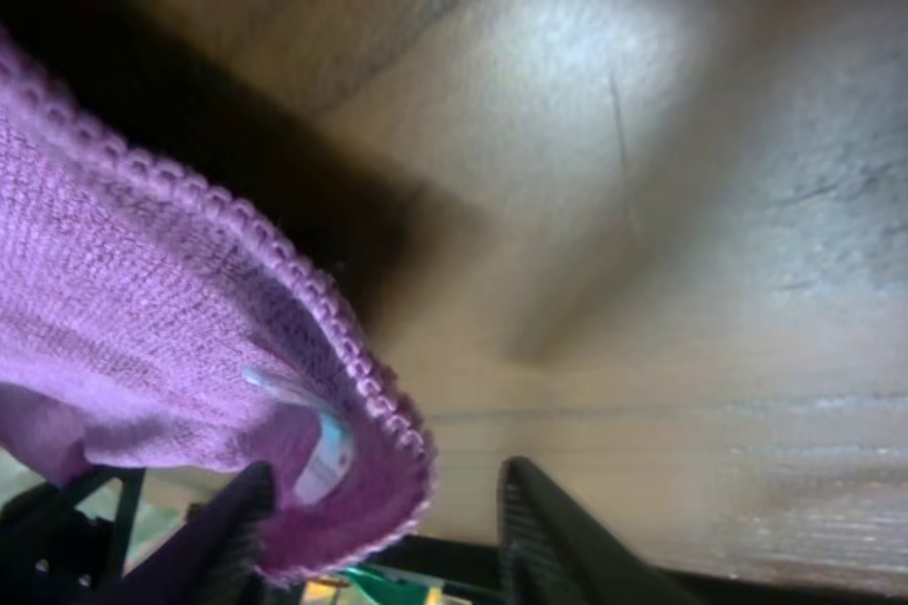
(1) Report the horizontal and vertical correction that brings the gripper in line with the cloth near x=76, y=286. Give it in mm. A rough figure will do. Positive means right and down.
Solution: -63, -28
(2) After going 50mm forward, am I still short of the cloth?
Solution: nope
